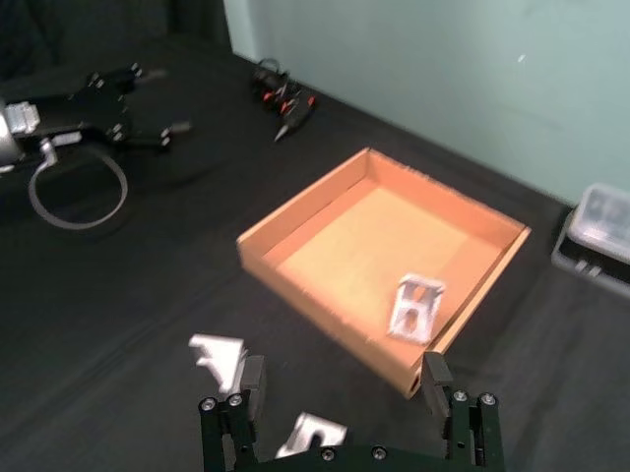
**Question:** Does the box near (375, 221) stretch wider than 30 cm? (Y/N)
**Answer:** N.

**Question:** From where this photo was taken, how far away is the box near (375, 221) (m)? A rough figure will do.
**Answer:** Roughly 0.44 m.

